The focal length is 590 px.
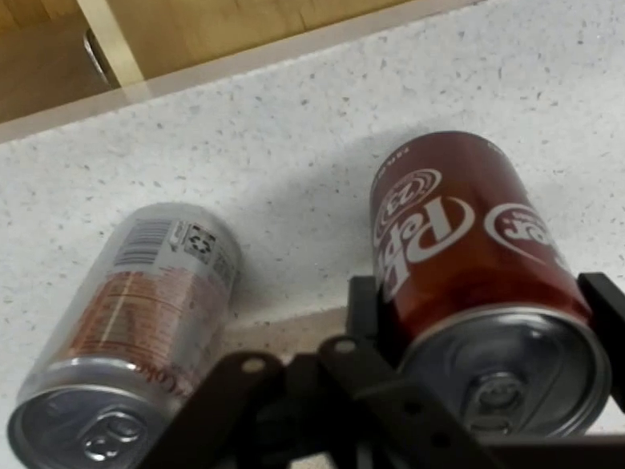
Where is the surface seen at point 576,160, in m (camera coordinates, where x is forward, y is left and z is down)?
(0.242, -0.113, -0.032)

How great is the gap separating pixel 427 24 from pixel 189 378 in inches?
5.84

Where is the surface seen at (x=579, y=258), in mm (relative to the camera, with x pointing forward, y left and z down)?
(270, -128, 11)

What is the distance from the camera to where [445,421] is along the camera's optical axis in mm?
91

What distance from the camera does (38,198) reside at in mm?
250

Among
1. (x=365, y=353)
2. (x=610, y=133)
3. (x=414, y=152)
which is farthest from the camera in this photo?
(x=610, y=133)

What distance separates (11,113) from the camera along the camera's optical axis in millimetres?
428

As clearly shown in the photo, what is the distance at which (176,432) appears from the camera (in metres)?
0.100

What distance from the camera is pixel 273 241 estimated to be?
263 millimetres

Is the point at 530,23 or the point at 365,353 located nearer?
the point at 365,353

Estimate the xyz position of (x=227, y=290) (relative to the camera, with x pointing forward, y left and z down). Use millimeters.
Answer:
(240, 34, 23)

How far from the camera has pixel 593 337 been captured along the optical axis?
0.128 meters

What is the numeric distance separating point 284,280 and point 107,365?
0.364 feet

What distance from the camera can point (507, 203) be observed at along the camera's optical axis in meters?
0.160

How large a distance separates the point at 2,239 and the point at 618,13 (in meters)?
0.262

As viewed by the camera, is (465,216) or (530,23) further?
(530,23)

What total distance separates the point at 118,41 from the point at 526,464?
269mm

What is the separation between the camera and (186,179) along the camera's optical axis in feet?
0.807

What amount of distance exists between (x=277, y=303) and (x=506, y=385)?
162 mm

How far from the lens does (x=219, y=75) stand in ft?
0.744

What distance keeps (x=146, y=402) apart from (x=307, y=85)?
0.412 feet

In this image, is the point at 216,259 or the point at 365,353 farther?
the point at 216,259

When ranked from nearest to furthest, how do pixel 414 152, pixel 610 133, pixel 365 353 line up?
pixel 365 353
pixel 414 152
pixel 610 133
